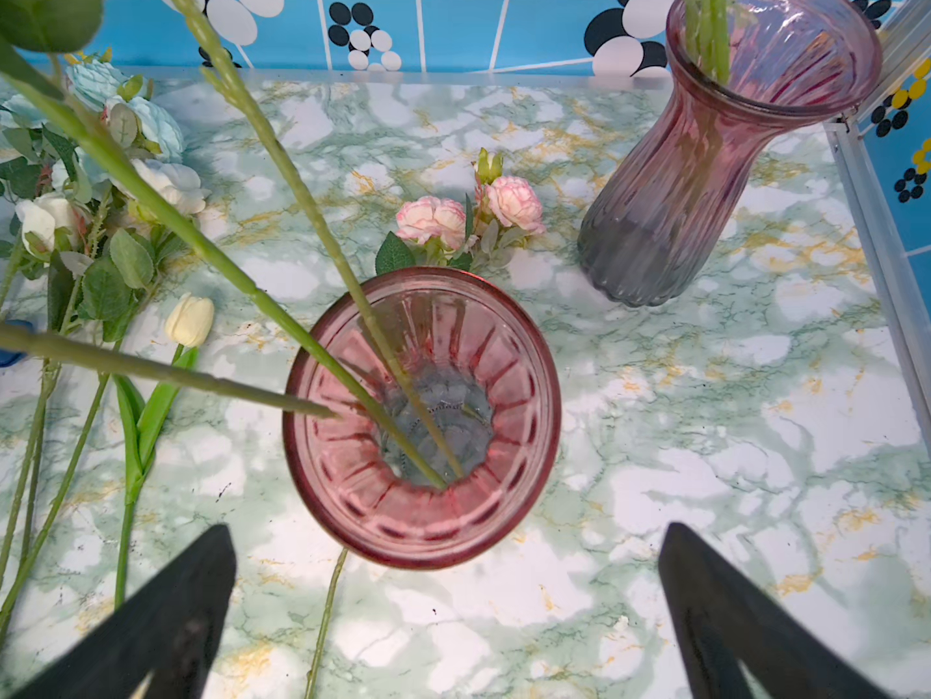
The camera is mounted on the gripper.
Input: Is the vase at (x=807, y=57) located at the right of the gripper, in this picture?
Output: Yes
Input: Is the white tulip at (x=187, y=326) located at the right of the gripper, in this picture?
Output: No
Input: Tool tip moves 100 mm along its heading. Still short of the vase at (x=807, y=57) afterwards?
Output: Yes
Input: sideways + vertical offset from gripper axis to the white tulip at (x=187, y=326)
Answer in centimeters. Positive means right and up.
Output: -21.9, -10.0
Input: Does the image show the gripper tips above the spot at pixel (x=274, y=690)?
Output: Yes
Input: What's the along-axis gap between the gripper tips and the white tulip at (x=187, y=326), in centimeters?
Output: 26.6
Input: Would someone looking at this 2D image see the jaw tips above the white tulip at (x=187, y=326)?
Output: No
